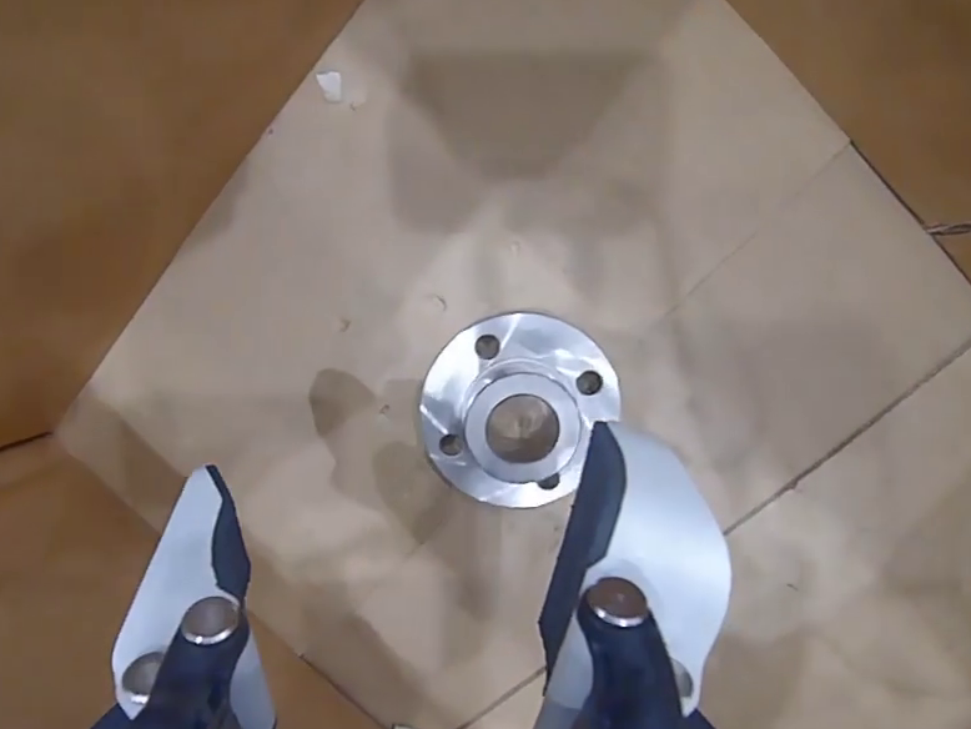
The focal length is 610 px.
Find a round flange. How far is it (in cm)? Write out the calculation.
Position in the image: (517, 393)
Opposite edges: (464, 491), (566, 324)
Size in the image = √((566 − 464)² + (491 − 324)²) = 196 px
Physical size ≈ 5.7 cm
Distance from the camera = focal length × physical size / size in the image = 610 × 5.7 / 196 = 17.7 cm
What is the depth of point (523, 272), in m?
0.170
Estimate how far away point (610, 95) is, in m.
0.157
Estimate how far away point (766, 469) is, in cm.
17.8
